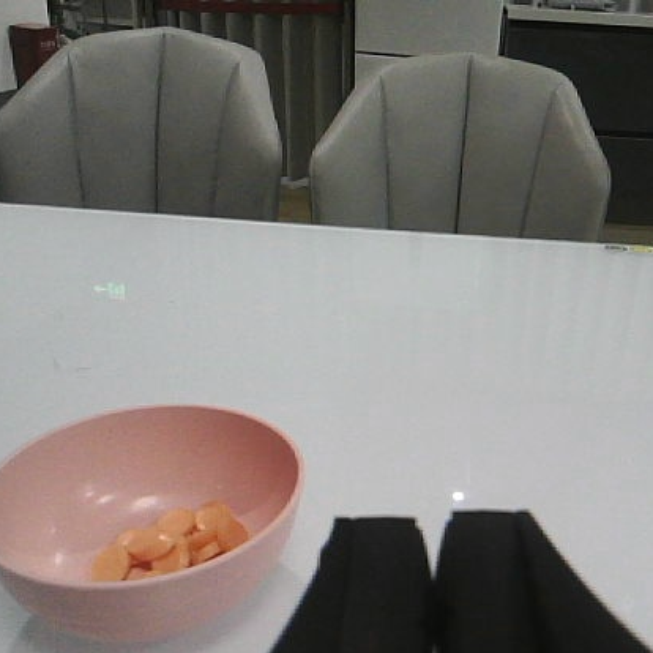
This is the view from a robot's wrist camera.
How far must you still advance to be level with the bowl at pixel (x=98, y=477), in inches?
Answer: Looks like 8.9 in.
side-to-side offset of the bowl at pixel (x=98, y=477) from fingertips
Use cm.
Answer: Estimate: 15.4 cm to the left.
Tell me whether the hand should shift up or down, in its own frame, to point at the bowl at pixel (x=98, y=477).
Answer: Move the gripper down.
